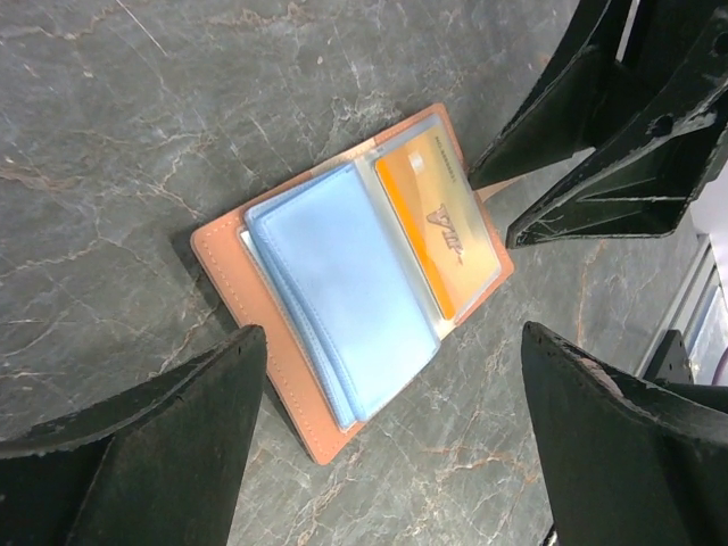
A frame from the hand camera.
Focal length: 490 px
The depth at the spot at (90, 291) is 153 millimeters.
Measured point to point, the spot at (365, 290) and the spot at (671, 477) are 146 millimeters apart.
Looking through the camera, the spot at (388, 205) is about 219 millimeters away.
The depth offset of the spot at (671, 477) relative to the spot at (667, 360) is -372 millimeters.
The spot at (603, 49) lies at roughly 221 millimeters from the camera.
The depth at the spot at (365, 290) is 202 millimeters.
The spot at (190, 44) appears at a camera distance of 180 millimeters.
